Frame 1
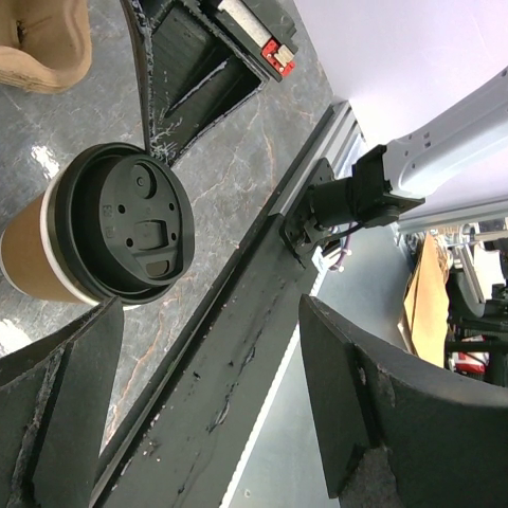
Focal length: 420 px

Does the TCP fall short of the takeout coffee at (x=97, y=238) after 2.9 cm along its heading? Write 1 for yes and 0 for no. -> 1
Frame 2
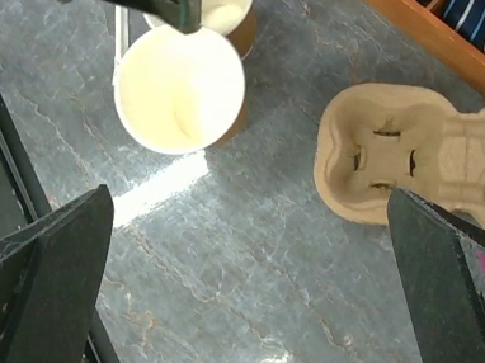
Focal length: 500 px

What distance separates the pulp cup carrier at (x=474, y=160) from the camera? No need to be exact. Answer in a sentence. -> The camera is 36 cm from the pulp cup carrier at (x=474, y=160).
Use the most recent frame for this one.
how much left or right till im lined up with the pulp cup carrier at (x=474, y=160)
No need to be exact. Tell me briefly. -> 16 cm to the right, approximately.
